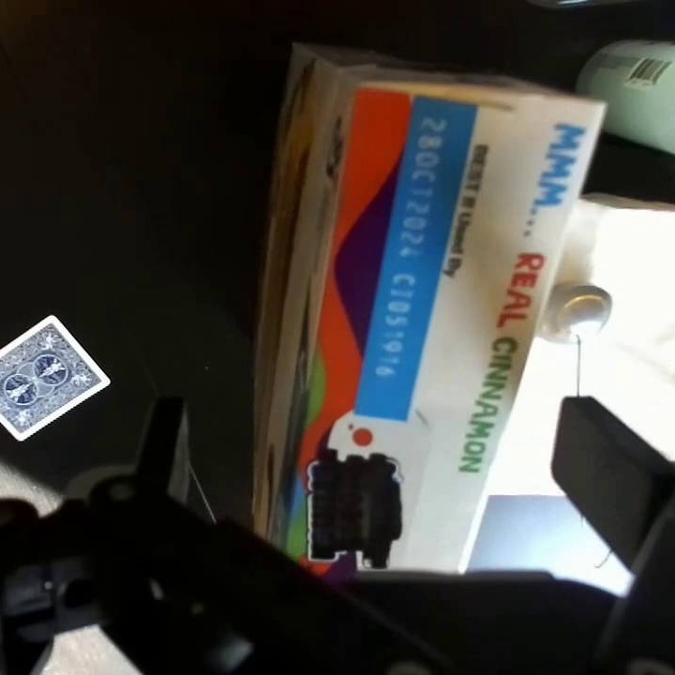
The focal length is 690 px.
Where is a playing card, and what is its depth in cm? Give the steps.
Pixel: (37, 379)
Edges: (10, 343), (60, 415)
Apparent size = √((60 - 10)² + (415 - 343)²) = 88 px
True size ≈ 6.4 cm
Distance from the camera = focal length × true size / apparent size = 690 × 6.4 / 88 = 50.2 cm
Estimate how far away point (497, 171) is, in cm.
13.3
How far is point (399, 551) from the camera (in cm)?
17.5
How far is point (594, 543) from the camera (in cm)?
52.9
